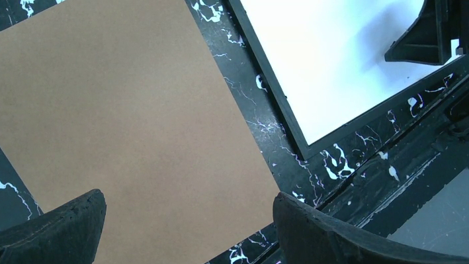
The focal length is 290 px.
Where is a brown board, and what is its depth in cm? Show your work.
Location: (95, 88)
Edge pixels: (28, 188), (220, 74)
Span in pixels = sqrt((220 - 28)^2 + (188 - 74)^2) = 223 px
Real span ≈ 30.1 cm
Distance = focal length * real span / span in pixels = 290 * 30.1 / 223 = 39.1 cm
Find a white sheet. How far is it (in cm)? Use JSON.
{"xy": [327, 39], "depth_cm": 41.9}
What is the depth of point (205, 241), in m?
0.421
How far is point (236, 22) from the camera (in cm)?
39.4
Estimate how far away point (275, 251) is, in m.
0.446
